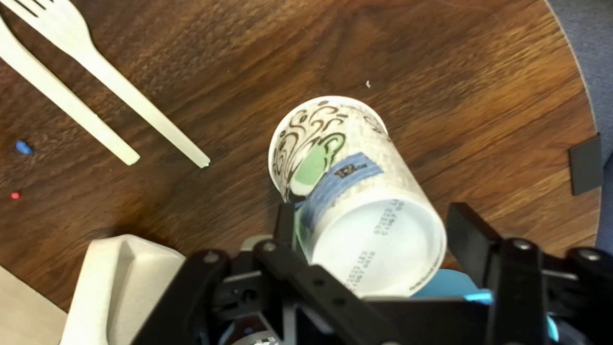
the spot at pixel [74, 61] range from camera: 8.0in
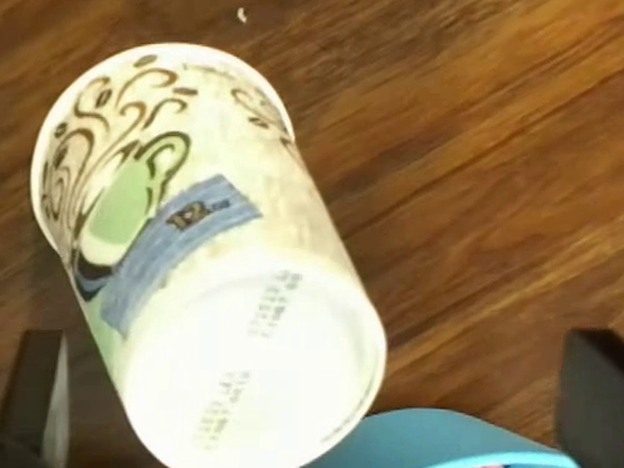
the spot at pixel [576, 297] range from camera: 15.3in
